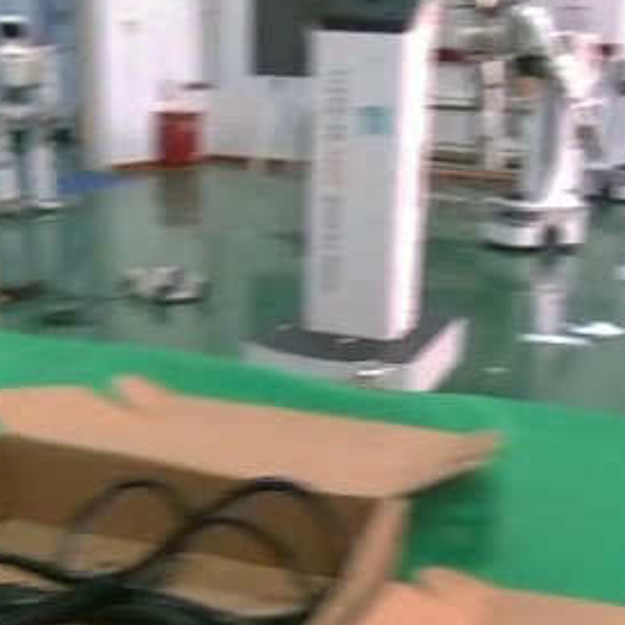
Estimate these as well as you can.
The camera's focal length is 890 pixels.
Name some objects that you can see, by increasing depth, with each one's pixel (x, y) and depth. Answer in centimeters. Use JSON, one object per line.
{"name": "white mobile robot", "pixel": [548, 203], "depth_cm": 516.7}
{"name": "red trash bin", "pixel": [180, 130], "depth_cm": 699.5}

